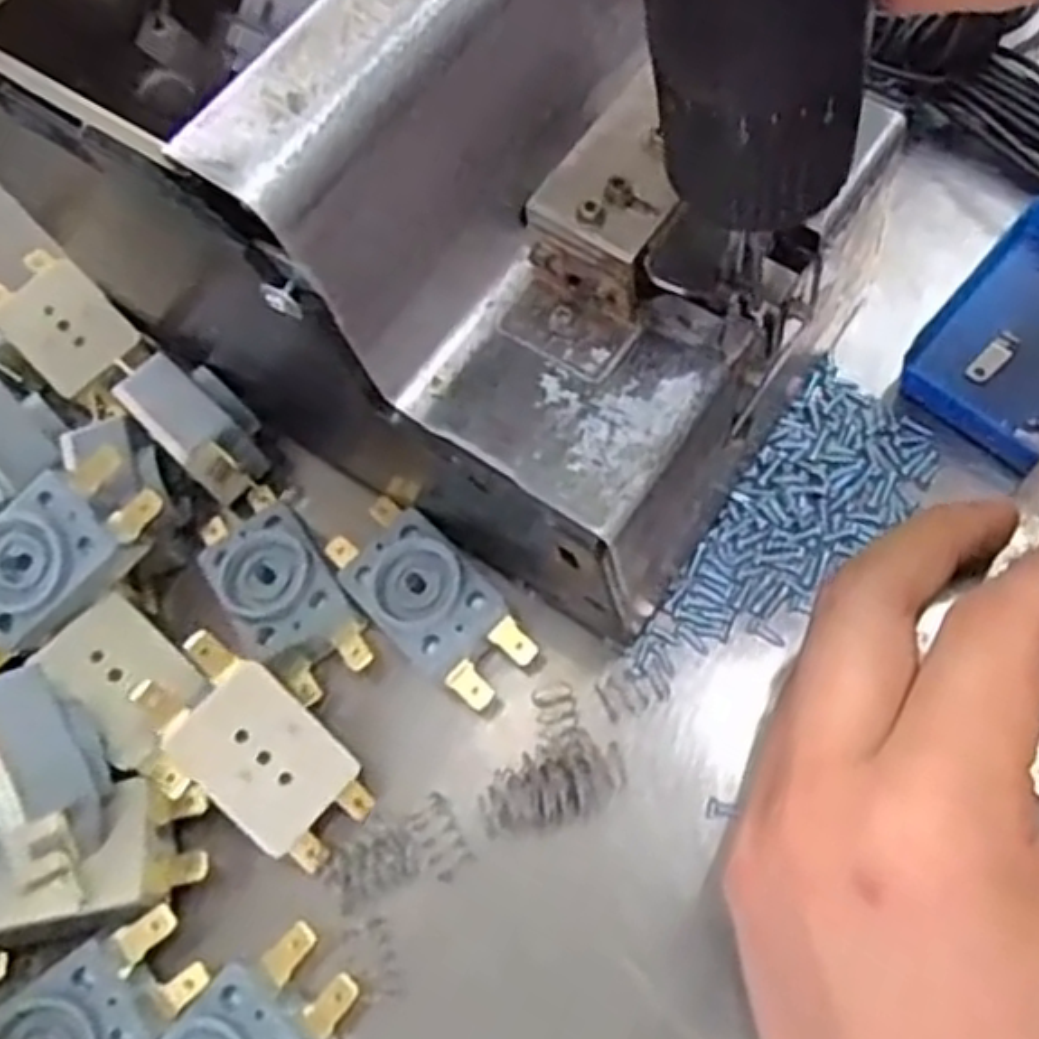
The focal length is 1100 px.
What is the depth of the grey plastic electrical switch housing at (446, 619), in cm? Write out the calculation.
Endpoints: (330, 541), (494, 704)
Actual size ≈ 5.8 cm
Apparent size = √((494 − 330)² + (704 − 541)²) = 231 px
Distance from the camera = focal length × actual size / apparent size = 1100 × 5.8 / 231 = 27.6 cm
